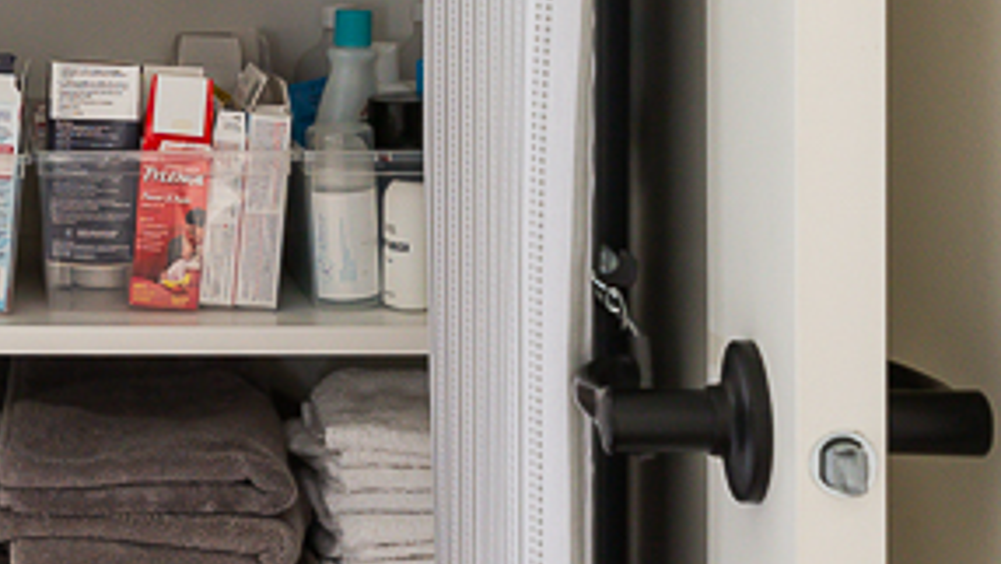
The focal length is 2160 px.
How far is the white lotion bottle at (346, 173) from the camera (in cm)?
155.5
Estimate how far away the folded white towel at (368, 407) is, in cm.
160.9
